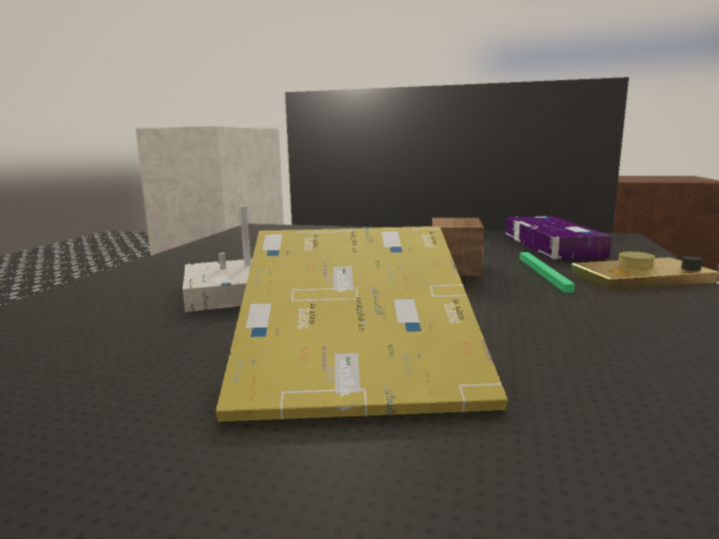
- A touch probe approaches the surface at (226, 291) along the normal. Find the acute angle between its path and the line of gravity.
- 90°
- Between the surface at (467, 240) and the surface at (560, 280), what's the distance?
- 10cm
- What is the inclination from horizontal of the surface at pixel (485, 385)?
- 19°
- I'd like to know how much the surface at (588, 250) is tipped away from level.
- 90°
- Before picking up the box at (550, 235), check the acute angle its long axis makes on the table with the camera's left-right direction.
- 87°
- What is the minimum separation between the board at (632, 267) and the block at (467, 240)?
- 9cm
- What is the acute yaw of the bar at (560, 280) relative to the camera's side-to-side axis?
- 90°
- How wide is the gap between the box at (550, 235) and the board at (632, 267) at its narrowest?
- 5cm
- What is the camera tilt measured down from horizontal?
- 14°
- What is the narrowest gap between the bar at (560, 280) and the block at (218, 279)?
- 26cm
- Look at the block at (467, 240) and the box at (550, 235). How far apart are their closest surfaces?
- 9cm
